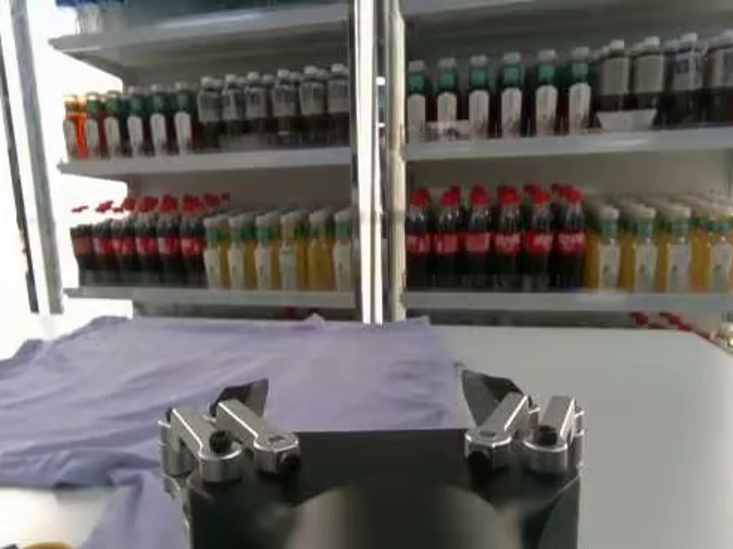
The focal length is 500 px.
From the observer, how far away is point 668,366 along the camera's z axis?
1.458 ft

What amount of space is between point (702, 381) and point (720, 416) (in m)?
0.057

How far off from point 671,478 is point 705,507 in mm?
26

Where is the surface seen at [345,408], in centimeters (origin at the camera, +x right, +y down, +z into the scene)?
(-1.6, 10.1, 37.4)

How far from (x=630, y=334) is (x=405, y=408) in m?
0.277

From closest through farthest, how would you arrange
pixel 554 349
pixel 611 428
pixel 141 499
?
pixel 141 499 → pixel 611 428 → pixel 554 349

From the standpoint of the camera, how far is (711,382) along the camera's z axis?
41.6cm

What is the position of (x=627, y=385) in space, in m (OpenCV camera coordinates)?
(0.216, 0.092, 0.412)

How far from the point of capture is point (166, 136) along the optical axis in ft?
3.113

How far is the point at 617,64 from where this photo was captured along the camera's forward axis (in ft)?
2.418

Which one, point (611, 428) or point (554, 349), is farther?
point (554, 349)

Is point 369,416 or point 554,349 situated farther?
point 554,349

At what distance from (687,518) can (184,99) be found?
96.1 centimetres

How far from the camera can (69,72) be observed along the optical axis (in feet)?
6.523

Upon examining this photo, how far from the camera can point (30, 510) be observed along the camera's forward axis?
0.882 feet

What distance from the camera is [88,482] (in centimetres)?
29.1

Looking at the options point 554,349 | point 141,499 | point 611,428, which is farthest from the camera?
point 554,349

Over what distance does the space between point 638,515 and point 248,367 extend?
12.14 inches

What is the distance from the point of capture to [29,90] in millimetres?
2038

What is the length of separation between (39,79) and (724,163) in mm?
2403

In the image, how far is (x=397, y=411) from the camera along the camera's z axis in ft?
1.216

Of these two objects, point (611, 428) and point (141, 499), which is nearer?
point (141, 499)

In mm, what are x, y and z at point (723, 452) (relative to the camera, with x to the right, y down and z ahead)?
(235, 118, 328)
